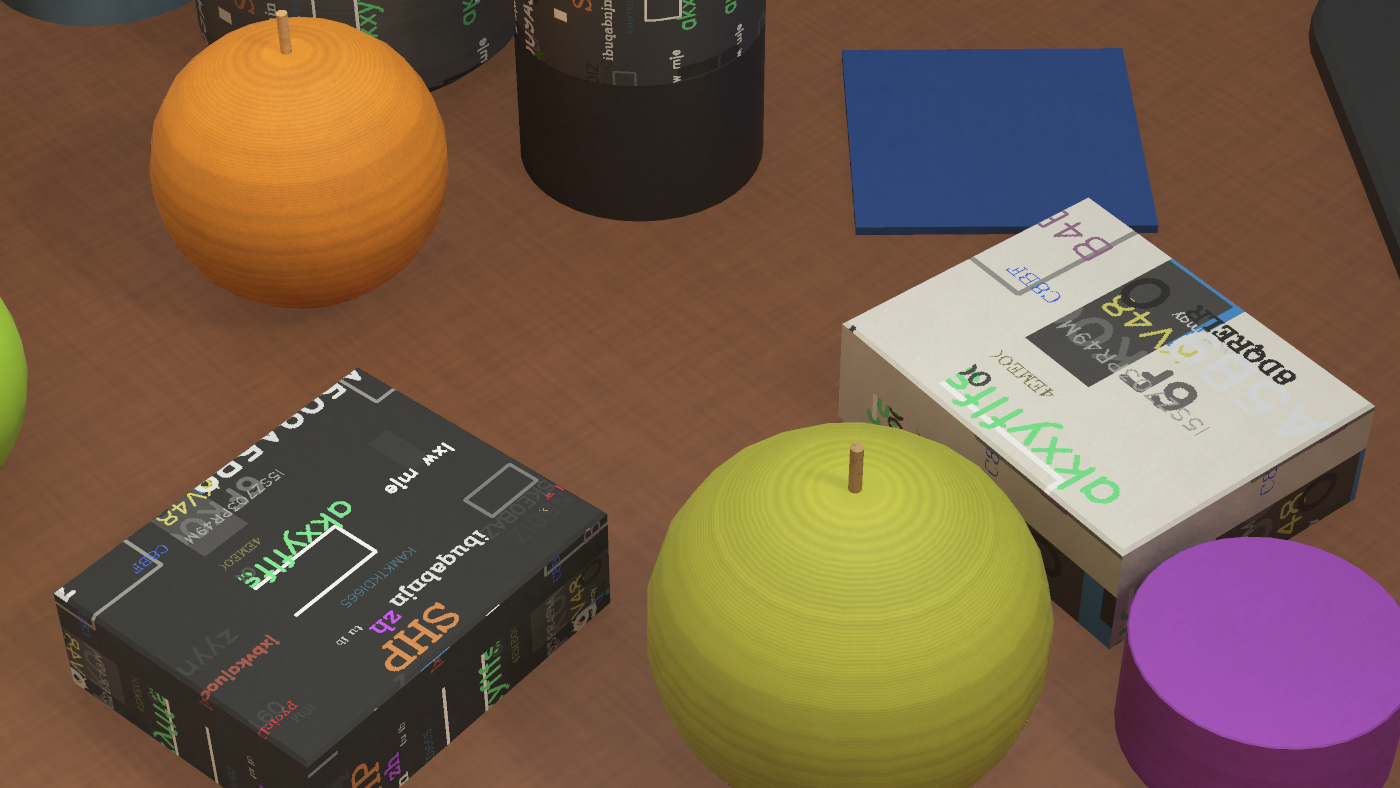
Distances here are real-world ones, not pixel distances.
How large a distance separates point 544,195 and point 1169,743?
0.226 m

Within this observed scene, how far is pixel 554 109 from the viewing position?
654 millimetres

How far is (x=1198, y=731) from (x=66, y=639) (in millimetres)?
220

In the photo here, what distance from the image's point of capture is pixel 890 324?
1.956 ft

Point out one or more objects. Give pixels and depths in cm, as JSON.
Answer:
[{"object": "box", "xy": [337, 597], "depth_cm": 53.9}, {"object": "cylinder", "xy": [1260, 670], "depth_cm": 52.7}]

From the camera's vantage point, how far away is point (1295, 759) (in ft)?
1.689

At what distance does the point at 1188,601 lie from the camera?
540 millimetres

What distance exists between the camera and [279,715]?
0.517 m

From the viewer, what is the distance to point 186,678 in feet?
1.719

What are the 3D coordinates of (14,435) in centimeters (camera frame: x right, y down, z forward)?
(-14.3, 0.9, 58.2)

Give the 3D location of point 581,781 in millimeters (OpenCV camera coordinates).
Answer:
(-23, 75, 541)

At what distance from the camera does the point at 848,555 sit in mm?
491

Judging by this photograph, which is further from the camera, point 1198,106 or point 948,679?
point 1198,106

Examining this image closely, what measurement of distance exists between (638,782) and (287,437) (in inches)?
4.07

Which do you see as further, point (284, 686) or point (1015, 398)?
point (1015, 398)

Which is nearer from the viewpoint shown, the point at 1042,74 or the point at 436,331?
the point at 436,331

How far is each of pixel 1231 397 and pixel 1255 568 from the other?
4.7 centimetres

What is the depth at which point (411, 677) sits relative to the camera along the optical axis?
0.525m
